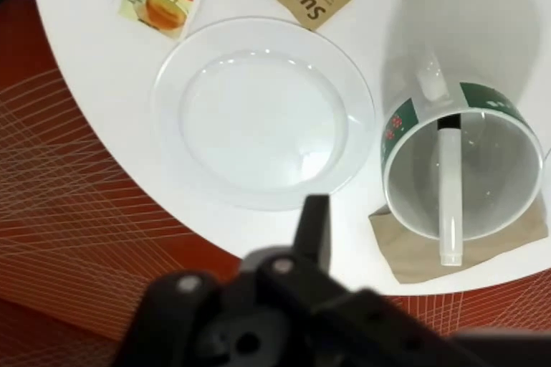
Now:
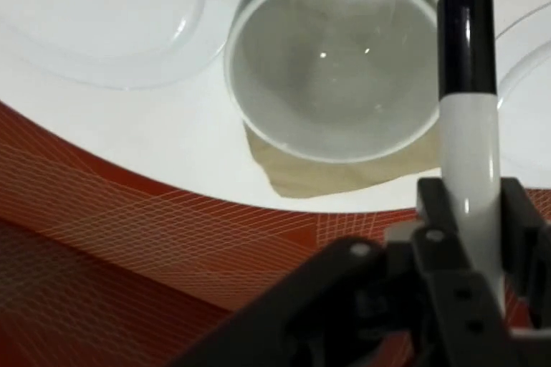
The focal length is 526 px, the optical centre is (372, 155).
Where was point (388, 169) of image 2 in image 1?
[487, 250]
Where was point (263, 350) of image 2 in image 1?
on the gripper
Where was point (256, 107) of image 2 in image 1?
[403, 208]
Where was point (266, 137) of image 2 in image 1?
[413, 229]
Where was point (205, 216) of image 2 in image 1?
hidden
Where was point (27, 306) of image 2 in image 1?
out of view
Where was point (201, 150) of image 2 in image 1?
[338, 251]
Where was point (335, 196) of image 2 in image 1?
[444, 278]
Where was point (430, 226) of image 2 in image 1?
on the gripper
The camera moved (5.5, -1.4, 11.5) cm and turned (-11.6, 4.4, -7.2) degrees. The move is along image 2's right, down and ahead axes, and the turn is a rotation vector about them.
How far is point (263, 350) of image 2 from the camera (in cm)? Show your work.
In image 1: it moves with the camera, so can't triangulate
Estimated depth ≈ 8.9 cm
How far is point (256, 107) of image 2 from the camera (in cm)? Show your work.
In image 1: (403, 208)
Lens distortion: small
Corrected for the turn = (403, 208) rotated by (11.6, -4.4, 7.2) degrees = (362, 102)
Parallax in x = 362 − 256 = 106 px
Pixels from centre = 362 − 372 = -10 px
Depth = (focal length × move right − pixels from centre × move ahead) / parallax = (526 × 5.5 − (-10) × 11.5) / 106 = (2893 − (-115)) / 106 = 3008 / 106 = 28.4 cm
